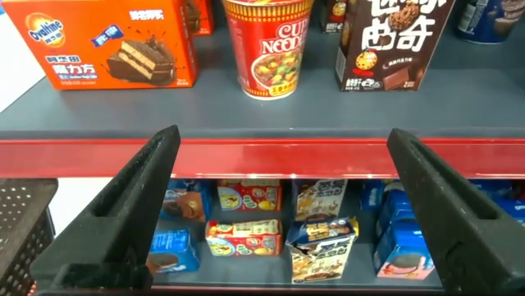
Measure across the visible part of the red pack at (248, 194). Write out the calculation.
Physical span ≈ 15.6 cm
Endpoints: (219, 194), (281, 194)
Span in pixels = 281 − 219 = 62 px
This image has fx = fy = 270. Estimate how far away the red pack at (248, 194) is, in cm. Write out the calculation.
Distance = focal length × physical span / span in pixels = 270 × 15.6 / 62 = 67.9 cm
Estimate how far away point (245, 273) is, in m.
0.59
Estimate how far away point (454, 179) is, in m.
0.09
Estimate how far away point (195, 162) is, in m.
0.27
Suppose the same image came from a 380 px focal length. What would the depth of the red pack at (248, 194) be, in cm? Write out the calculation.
Distance = focal length × physical span / span in pixels = 380 × 15.6 / 62 = 95.6 cm
